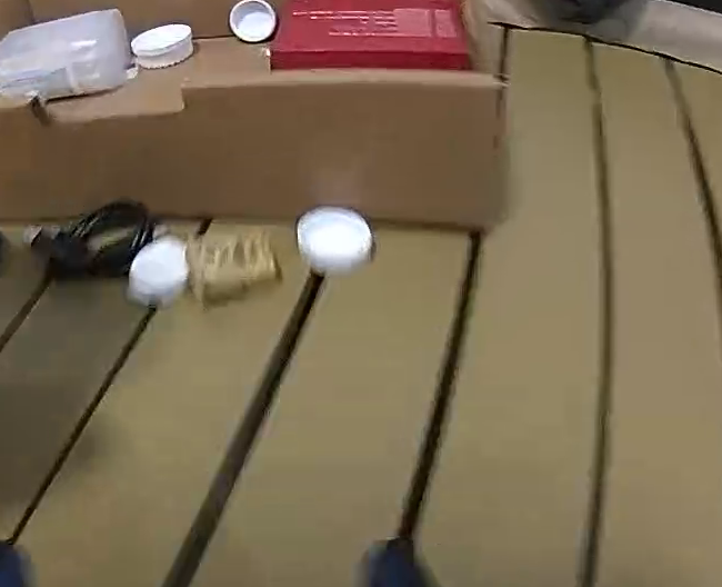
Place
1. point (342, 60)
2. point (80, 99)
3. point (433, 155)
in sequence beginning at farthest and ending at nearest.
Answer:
1. point (80, 99)
2. point (342, 60)
3. point (433, 155)

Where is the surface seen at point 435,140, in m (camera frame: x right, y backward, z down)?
(0.031, -0.262, -0.059)

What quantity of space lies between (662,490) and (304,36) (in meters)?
0.280

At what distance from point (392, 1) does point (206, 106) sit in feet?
0.601

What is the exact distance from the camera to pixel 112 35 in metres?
0.395

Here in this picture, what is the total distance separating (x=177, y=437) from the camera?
0.220 m

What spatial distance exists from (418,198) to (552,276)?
0.064 metres

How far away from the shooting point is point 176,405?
229 millimetres

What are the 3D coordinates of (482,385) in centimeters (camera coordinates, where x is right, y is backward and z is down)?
(4.3, -23.7, 3.1)

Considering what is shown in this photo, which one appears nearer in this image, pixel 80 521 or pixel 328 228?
pixel 80 521

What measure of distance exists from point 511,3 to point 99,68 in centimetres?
29.8

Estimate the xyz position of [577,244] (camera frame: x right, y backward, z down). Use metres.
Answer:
(0.096, -0.291, -0.023)

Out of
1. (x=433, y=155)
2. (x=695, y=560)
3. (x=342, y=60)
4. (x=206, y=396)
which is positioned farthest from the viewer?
(x=342, y=60)

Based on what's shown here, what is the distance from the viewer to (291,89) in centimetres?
25.1

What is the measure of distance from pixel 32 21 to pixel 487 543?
1.480 ft

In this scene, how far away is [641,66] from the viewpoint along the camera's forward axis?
1.388ft

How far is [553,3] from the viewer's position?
45.3cm

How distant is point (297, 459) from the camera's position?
0.215m

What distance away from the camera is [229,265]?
10.20 inches

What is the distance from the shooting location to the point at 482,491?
0.680 feet

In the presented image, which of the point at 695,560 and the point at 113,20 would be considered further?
the point at 113,20

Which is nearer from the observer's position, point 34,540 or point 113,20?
point 34,540

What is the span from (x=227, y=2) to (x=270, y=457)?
33.3 centimetres
